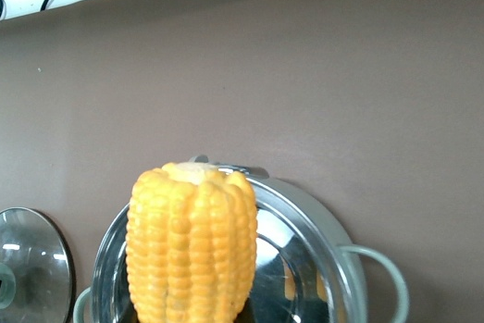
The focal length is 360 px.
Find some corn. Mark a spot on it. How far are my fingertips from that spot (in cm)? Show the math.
Where the fingertips would meet: pixel (192, 317), depth ~ 16.4 cm
Corn: pixel (192, 214), depth ~ 11.5 cm
Forward = object depth - fingertip depth = 11.5 - 16.4 = -4.9 cm
Right of the fingertips ~ 0.3 cm
Down from the fingertips ~ -5.1 cm
Straight-line distance = sqrt(forward**2 + right**2 + down**2) = sqrt((-4.9)**2 + 0.3**2 + (-5.1)**2) = 7.1 cm
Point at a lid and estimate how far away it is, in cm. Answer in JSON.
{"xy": [21, 250], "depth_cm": 57.0}
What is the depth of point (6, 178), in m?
0.607
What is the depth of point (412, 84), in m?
0.365
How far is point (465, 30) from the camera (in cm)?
34.9
